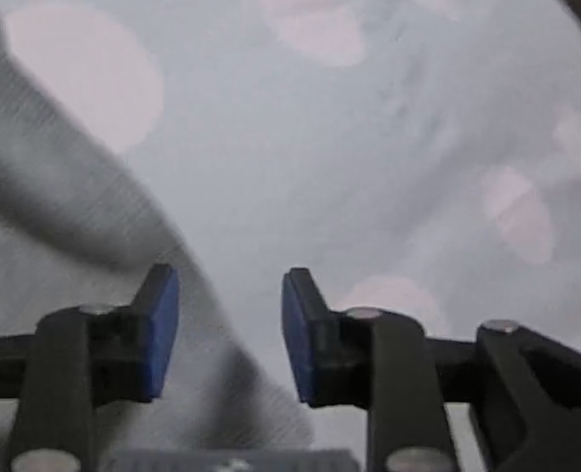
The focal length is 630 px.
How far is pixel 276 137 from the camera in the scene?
288 mm

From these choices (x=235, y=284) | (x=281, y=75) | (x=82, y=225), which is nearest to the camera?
(x=82, y=225)

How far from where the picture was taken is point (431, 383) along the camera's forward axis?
81 mm

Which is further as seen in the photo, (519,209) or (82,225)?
(519,209)

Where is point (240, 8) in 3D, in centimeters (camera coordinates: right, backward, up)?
(-2.4, -30.6, 11.4)

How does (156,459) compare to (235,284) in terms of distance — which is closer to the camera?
(156,459)

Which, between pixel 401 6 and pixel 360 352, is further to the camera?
pixel 401 6

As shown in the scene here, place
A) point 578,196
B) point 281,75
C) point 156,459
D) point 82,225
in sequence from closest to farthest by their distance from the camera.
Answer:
point 156,459
point 82,225
point 281,75
point 578,196

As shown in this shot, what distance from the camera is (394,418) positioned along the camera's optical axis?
0.237 feet

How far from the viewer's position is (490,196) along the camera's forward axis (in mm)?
373

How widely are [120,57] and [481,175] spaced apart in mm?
227

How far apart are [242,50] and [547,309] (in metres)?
0.236

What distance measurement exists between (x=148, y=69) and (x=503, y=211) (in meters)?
0.230

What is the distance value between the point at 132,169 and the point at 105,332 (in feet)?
0.492

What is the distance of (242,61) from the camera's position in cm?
29.3

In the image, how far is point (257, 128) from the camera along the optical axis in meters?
0.283

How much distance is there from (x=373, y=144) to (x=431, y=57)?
0.107 metres

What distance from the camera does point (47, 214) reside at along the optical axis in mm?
182

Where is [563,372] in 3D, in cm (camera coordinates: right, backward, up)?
(3.6, -7.9, -1.9)

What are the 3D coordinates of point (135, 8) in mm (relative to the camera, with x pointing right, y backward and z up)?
(-69, -266, 100)

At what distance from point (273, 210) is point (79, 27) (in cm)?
11.2

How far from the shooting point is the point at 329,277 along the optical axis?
0.276m

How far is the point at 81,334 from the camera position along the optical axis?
89 mm
